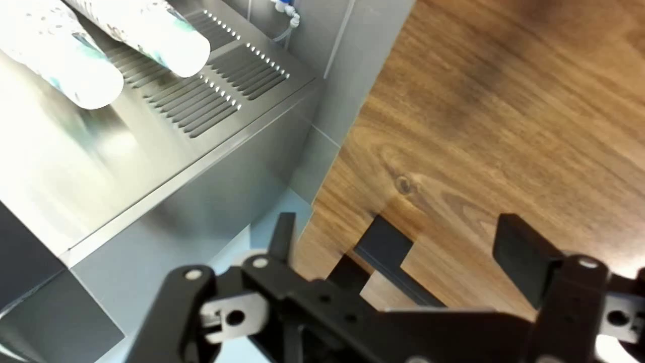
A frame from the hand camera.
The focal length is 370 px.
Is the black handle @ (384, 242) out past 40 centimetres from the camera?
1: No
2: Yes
1
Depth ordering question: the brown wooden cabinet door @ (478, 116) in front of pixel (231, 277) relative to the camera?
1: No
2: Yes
1
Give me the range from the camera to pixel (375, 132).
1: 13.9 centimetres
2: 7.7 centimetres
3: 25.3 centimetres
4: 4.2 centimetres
3
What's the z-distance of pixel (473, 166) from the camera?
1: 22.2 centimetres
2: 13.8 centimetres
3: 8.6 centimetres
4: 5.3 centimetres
1
